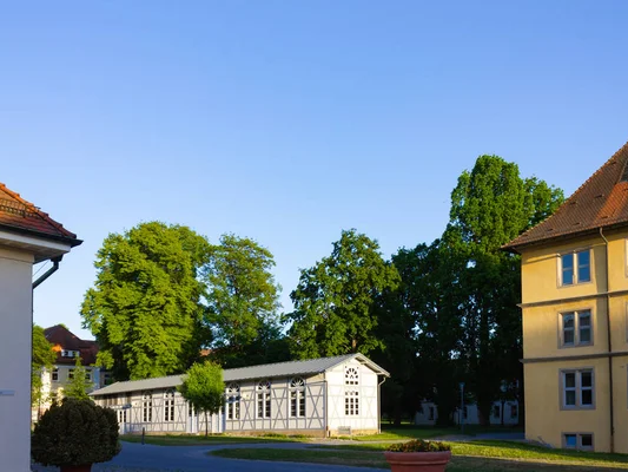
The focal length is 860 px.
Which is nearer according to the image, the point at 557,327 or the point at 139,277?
the point at 557,327

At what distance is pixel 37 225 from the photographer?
12.7m

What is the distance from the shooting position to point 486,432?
55289mm

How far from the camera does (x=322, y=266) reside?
63.9 meters

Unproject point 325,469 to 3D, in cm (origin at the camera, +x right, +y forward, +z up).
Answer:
(30, 2218, -602)

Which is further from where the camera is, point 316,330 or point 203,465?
point 316,330

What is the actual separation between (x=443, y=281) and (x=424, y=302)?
8.41m

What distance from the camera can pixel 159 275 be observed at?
66208mm

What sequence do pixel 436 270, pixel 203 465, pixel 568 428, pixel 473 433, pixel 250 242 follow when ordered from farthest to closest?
1. pixel 250 242
2. pixel 436 270
3. pixel 473 433
4. pixel 568 428
5. pixel 203 465

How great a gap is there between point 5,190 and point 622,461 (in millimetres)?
20383

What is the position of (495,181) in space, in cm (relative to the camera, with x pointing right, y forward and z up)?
(1238, 5858, 374)

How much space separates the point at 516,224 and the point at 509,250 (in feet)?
69.7

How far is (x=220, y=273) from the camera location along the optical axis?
73.1m

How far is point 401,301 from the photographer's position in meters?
67.3

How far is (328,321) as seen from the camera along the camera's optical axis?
62.2 meters

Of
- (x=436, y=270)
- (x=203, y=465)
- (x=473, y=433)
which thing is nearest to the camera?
(x=203, y=465)

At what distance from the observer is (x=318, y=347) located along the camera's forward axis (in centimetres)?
6197

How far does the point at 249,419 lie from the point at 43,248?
4019 centimetres

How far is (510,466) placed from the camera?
22.3m

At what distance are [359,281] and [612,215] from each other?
3174 centimetres

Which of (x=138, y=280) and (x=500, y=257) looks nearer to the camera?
(x=500, y=257)

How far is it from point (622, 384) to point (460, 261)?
86.4 ft

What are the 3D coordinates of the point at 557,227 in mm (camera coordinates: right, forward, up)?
(9900, 34871, 358)
